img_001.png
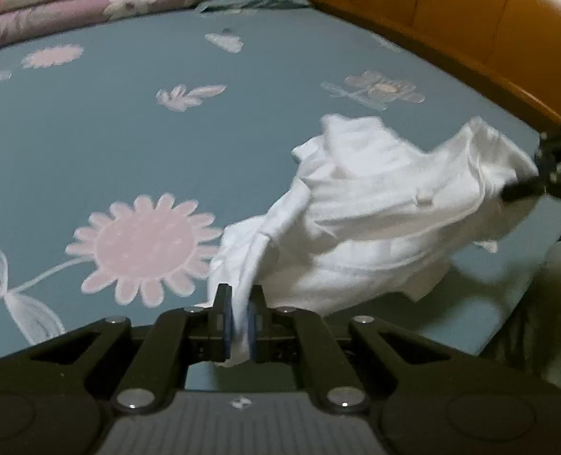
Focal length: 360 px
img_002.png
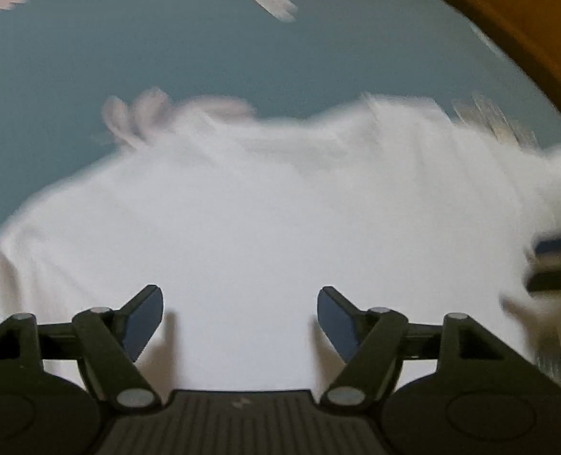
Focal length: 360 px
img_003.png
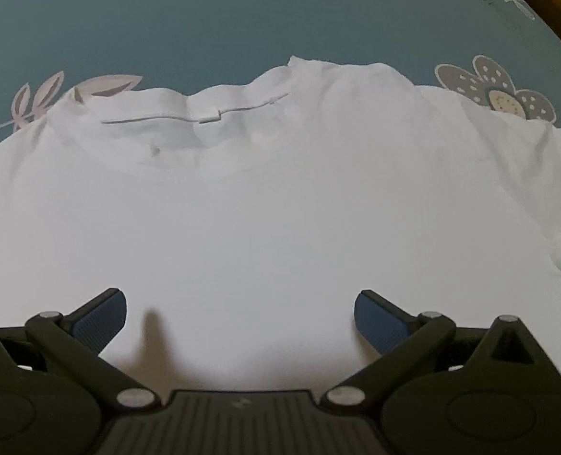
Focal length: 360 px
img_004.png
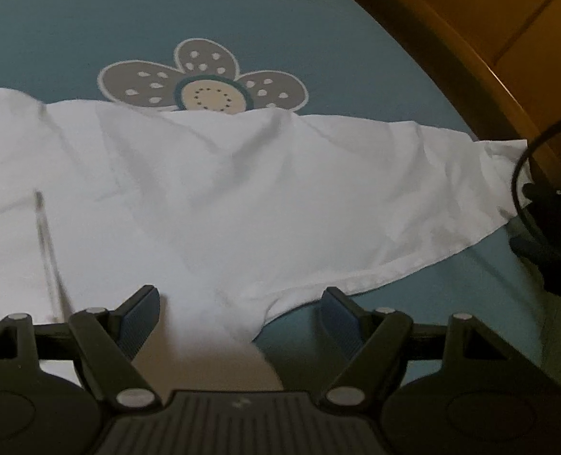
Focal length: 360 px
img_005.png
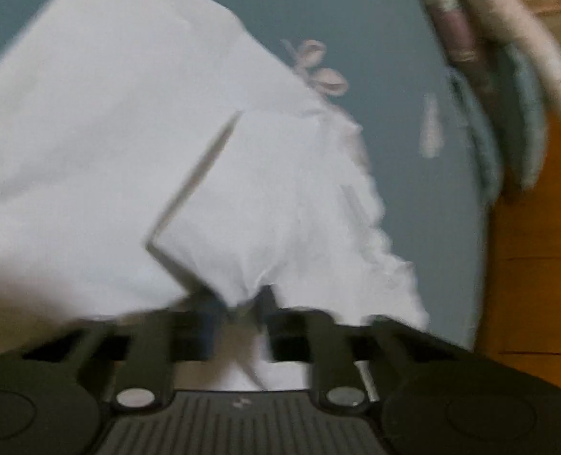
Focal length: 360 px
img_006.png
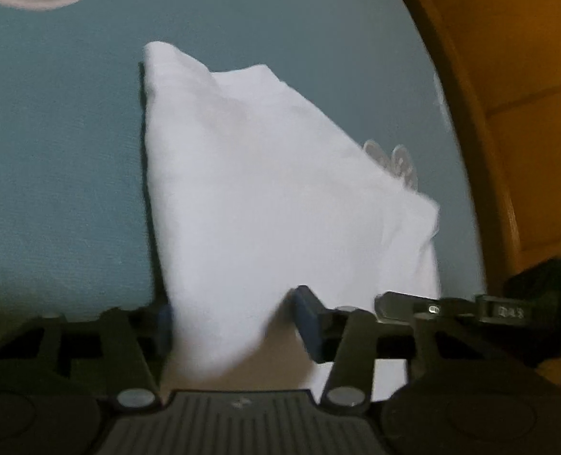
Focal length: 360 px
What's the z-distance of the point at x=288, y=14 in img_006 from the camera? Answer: 250 millimetres
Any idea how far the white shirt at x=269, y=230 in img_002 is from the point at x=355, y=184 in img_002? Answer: 83 millimetres
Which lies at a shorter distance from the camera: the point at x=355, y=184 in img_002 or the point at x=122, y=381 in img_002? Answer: The point at x=122, y=381 in img_002
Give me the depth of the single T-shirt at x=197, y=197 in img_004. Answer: 197 millimetres
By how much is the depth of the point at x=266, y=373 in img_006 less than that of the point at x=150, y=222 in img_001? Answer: 189 millimetres
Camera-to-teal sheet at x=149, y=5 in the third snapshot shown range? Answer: 280 millimetres
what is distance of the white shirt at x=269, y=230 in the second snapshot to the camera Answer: 227 millimetres
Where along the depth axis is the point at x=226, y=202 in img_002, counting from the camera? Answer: 229 millimetres
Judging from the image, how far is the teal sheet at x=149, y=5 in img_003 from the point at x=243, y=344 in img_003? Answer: 309 millimetres
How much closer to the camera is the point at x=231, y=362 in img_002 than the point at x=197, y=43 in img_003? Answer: 81 millimetres
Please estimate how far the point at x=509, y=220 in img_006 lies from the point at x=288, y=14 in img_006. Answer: 466 millimetres
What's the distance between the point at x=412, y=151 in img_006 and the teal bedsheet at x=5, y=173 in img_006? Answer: 387 millimetres
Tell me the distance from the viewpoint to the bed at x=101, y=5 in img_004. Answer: 242 millimetres
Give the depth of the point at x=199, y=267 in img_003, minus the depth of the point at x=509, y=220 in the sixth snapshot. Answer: -308 millimetres
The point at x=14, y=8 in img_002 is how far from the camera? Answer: 296 millimetres
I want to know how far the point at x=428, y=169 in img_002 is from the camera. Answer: 304 millimetres
